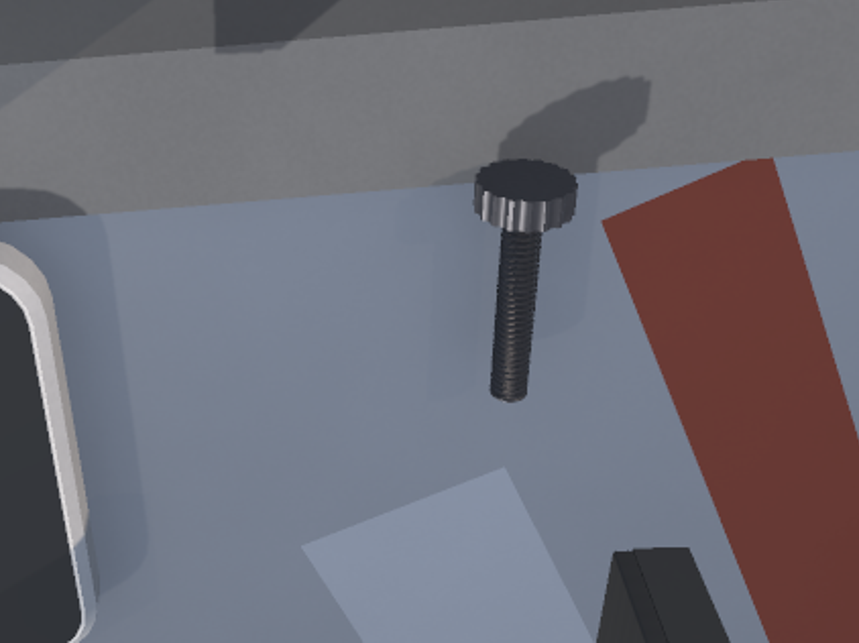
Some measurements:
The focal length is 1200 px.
the bolt camera distance: 13.8cm
closer object to fingertips pixel (x=851, y=21) vs pixel (x=17, y=550): pixel (x=17, y=550)
in-plane offset from the gripper axis to the bolt: right by 4.0cm, up by 2.0cm
